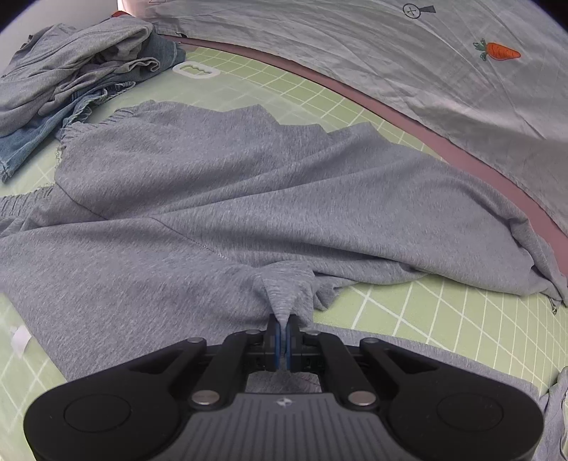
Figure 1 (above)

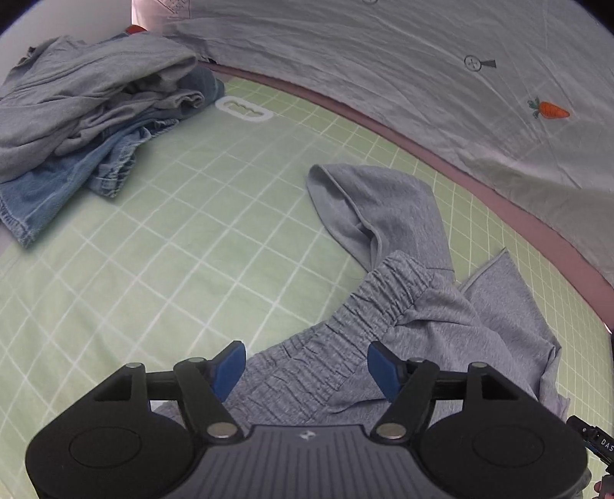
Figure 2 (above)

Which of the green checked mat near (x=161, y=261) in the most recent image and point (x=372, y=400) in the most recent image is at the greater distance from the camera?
The green checked mat near (x=161, y=261) in the most recent image
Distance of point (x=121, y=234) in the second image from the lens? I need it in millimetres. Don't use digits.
Two hundred thirty-five millimetres
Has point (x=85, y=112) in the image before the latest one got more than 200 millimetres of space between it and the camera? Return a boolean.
True
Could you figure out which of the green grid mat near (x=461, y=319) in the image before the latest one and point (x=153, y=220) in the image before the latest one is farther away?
The green grid mat near (x=461, y=319) in the image before the latest one
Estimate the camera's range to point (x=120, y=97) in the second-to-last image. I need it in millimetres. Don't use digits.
Two hundred ninety-seven millimetres
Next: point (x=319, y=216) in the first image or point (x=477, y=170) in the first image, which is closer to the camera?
Point (x=319, y=216) in the first image
